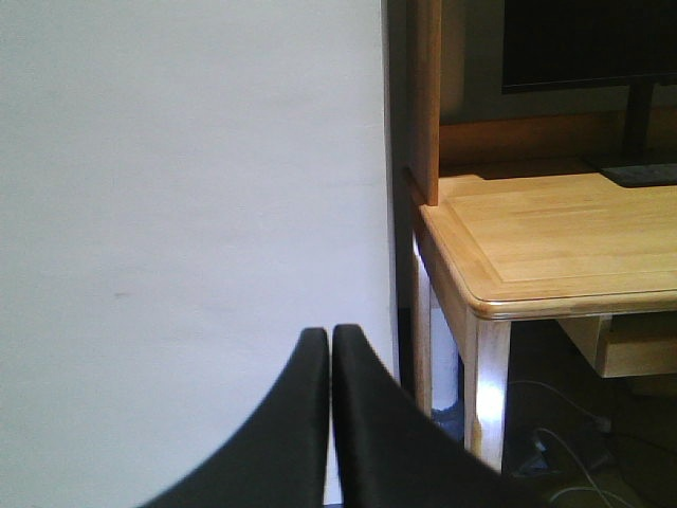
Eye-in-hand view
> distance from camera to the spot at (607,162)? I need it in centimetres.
Its depth is about 92.2 centimetres.
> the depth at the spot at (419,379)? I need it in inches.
44.3 inches from the camera.
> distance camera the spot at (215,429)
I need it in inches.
That's 38.6 inches.
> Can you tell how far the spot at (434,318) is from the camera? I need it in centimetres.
It's about 104.3 centimetres away.
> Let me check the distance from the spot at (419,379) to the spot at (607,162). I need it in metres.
roughly 0.561 metres
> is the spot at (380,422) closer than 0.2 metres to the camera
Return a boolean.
True
